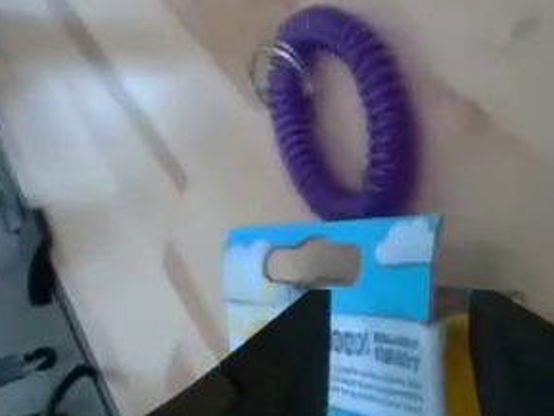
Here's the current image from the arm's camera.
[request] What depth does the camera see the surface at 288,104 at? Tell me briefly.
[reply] Close to 16.8 cm.
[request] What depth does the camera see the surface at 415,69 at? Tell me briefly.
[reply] Close to 13.9 cm.
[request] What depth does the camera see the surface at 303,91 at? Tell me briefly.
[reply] Close to 16.8 cm.
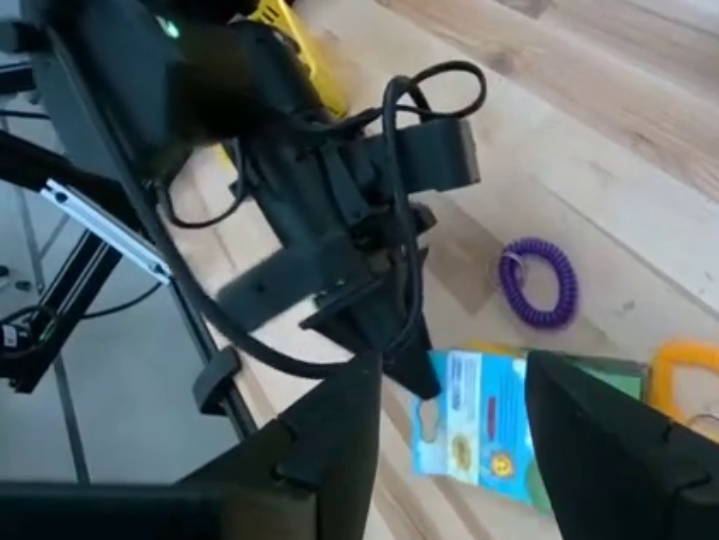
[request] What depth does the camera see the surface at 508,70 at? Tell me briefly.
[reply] Close to 38.2 cm.
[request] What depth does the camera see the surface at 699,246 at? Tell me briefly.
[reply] Close to 27.0 cm.
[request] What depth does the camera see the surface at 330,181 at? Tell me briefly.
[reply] Close to 26.3 cm.
